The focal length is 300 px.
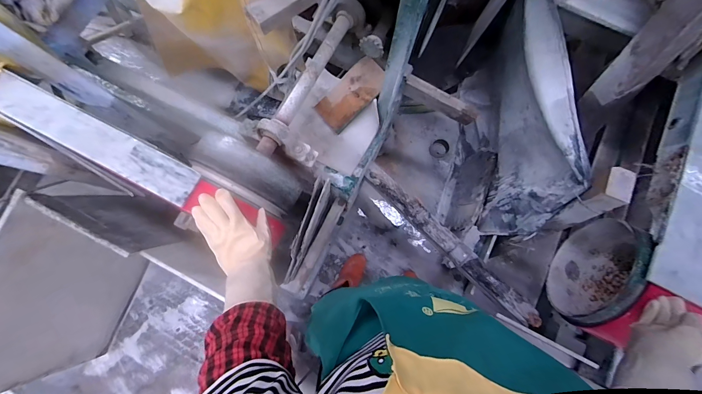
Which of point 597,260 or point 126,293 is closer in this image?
point 597,260

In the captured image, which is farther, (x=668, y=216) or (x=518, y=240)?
(x=518, y=240)

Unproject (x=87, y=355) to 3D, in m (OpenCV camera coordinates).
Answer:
(-0.932, 0.563, 1.060)

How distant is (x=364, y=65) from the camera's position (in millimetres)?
952

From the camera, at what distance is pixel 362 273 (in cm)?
123.3

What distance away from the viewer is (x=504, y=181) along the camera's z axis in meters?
1.100

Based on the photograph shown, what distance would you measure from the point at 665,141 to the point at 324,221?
2.983 feet

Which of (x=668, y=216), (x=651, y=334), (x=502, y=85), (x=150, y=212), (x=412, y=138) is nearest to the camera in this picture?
(x=651, y=334)

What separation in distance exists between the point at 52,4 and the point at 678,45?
146.0 cm

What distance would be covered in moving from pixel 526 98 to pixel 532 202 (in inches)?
12.65

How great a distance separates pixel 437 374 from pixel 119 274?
1328 mm

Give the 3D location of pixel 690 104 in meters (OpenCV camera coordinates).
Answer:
(0.755, -0.206, 0.667)

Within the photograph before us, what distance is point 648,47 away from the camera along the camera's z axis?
732mm

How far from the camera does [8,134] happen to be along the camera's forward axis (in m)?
0.687

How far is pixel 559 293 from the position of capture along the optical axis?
80.2 cm

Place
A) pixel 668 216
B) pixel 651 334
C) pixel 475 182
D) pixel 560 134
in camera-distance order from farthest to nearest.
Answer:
pixel 475 182, pixel 560 134, pixel 668 216, pixel 651 334

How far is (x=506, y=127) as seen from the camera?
1.057 m

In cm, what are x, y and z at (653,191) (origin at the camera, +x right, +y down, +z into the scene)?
(66.0, -1.3, 65.4)

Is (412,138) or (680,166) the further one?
(412,138)

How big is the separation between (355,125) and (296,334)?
0.667m

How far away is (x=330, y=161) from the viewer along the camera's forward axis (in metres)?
0.990

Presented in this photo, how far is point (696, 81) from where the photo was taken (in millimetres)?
725

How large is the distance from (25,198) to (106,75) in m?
0.448
